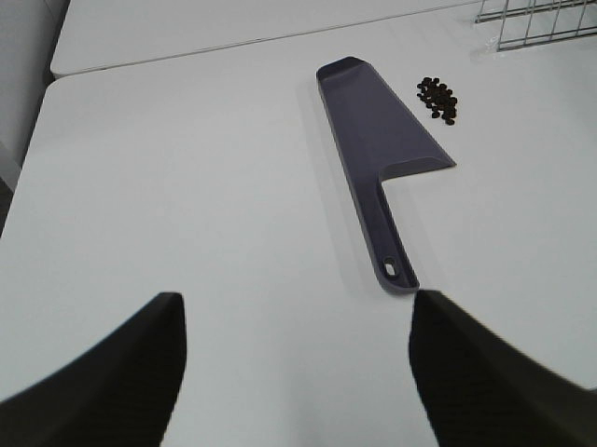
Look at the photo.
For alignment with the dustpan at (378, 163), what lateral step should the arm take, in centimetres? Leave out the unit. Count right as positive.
+9.5
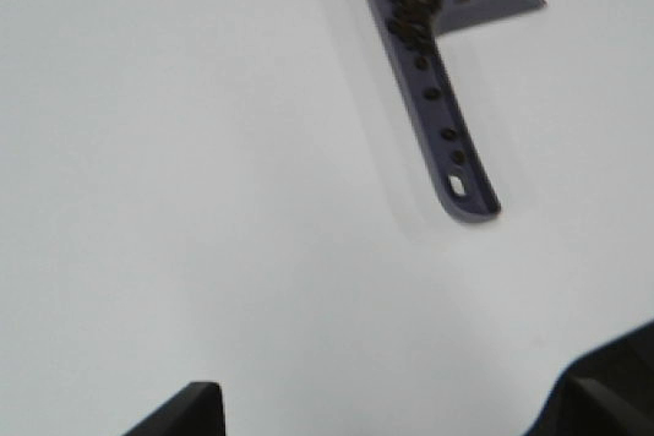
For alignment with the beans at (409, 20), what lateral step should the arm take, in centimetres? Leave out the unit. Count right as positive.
+1.8
